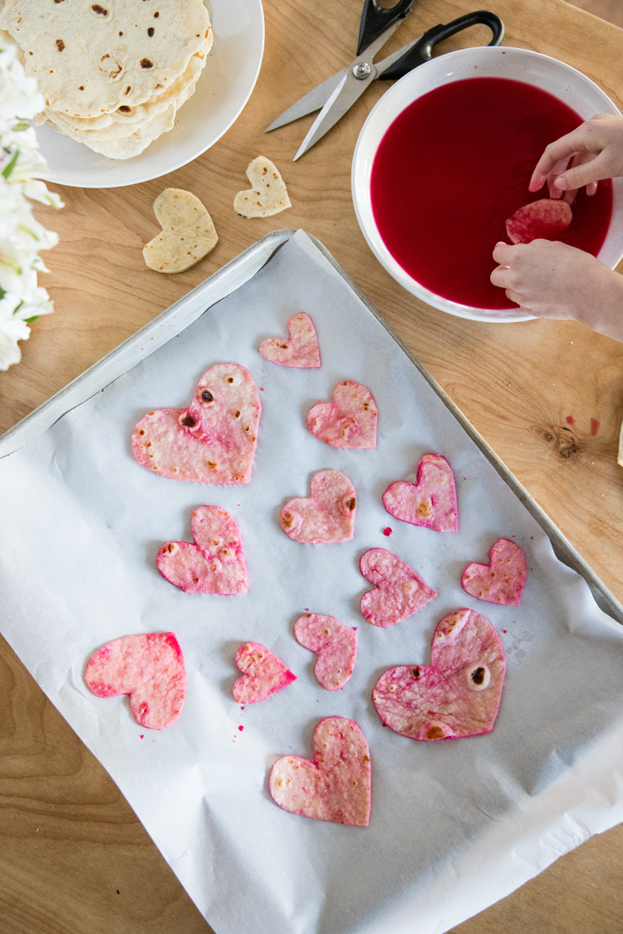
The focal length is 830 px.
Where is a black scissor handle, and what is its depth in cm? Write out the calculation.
Position in the image: (438, 36)
Endpoints: (378, 75), (497, 16)
Span in the image = sqrt((497 - 378)**2 + (75 - 16)**2) = 133 px
Physical span ~ 10.9 cm
Distance from the camera = focal length * physical span / span in the image = 830 * 10.9 / 133 = 68.0 cm
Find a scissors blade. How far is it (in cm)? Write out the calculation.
Position in the image: (308, 102)
Endpoints: (264, 132), (345, 72)
Span in the image = sqrt((345 - 264)**2 + (132 - 72)**2) = 101 px
Physical span ~ 8.4 cm
Distance from the camera = focal length * physical span / span in the image = 830 * 8.4 / 101 = 69.0 cm
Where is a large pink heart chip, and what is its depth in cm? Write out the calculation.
Position in the image: (447, 682)
Endpoints: (396, 731), (497, 635)
Span in the image = sqrt((497 - 396)**2 + (731 - 635)**2) = 139 px
Physical span ~ 11.5 cm
Distance from the camera = focal length * physical span / span in the image = 830 * 11.5 / 139 = 68.7 cm
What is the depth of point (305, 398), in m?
0.707
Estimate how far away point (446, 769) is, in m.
0.673
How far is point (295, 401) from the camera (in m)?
0.708
